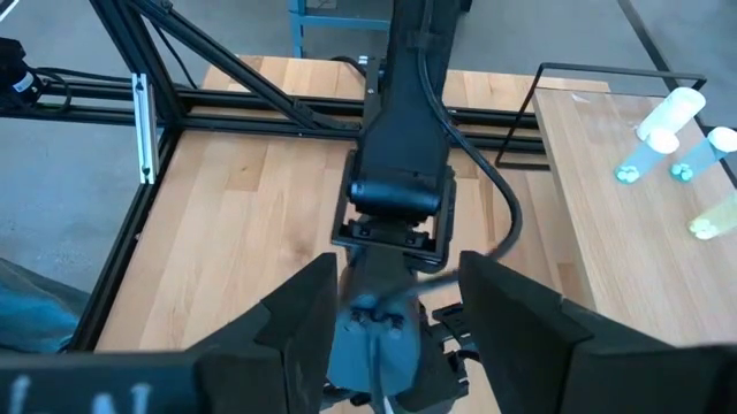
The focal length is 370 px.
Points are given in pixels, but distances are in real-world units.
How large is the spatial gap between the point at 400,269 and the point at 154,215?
0.43m

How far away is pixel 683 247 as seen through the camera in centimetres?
35.4

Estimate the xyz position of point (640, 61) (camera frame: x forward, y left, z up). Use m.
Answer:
(2.139, -1.615, 0.838)

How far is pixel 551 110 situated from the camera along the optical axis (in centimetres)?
44.8

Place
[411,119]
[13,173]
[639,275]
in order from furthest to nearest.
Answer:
[13,173]
[639,275]
[411,119]

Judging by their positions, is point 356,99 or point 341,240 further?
point 356,99

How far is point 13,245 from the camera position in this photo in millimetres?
1332

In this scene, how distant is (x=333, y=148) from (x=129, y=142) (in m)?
1.43

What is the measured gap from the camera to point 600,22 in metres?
2.33

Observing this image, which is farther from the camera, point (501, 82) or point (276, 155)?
point (501, 82)

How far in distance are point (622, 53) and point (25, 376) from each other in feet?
9.19

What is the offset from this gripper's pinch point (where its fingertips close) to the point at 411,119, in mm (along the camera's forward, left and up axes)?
(135, -19, 75)

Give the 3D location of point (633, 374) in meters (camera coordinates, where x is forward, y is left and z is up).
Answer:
(0.047, -0.035, -0.022)

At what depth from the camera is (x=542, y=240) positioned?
20.43 inches

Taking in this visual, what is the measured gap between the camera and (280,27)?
203.5 cm

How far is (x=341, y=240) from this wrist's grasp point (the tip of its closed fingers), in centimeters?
14.3

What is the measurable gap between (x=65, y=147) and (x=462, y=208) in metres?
1.80

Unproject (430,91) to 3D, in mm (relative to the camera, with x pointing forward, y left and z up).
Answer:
(239, -41, 73)

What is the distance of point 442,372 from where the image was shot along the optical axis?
26.5 centimetres

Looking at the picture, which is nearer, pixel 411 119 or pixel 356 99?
pixel 411 119

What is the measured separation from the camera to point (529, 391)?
0.07 m

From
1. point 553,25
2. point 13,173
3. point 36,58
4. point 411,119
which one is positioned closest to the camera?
point 411,119

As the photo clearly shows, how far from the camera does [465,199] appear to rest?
1.808ft

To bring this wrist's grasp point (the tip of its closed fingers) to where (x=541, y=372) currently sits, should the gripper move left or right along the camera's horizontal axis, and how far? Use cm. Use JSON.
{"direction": "right", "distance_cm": 2.2}

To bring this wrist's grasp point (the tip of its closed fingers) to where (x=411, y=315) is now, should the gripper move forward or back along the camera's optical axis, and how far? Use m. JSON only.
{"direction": "forward", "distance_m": 0.102}

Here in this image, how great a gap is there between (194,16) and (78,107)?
1.79 m

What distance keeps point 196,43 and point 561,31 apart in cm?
245.6
